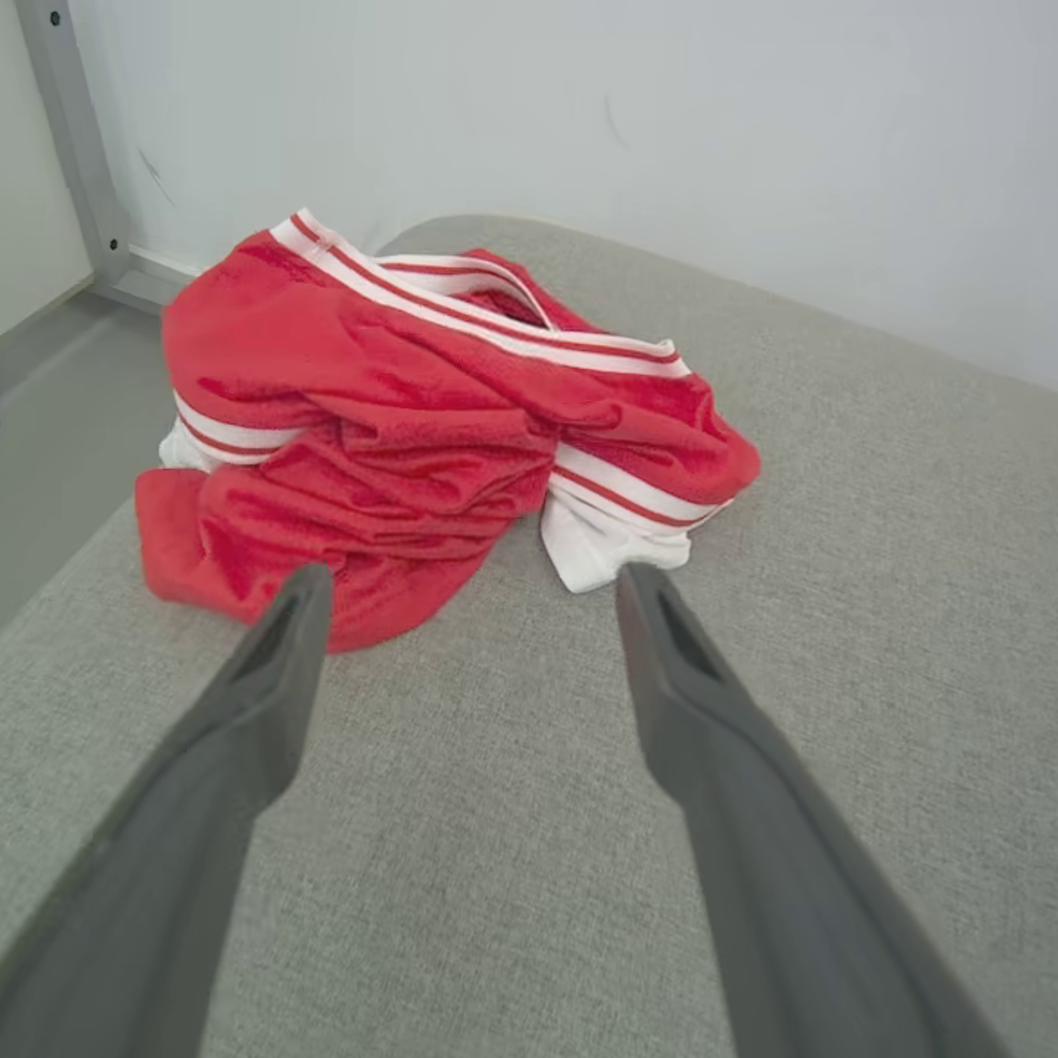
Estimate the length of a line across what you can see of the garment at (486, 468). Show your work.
Actual size ~ 19.0 cm
Opposite edges: (175, 398), (709, 519)
Size in the image = sqrt((709 - 175)**2 + (519 - 398)**2) = 548 px
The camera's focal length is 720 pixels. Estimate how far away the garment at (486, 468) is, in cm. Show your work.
Distance from the camera = focal length * actual size / size in the image = 720 * 19.0 / 548 = 25.0 cm
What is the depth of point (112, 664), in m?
0.25
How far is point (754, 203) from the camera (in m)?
0.55
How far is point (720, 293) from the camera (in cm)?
40.7
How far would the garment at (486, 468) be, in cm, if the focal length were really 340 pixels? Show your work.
Distance from the camera = focal length * actual size / size in the image = 340 * 19.0 / 548 = 11.8 cm
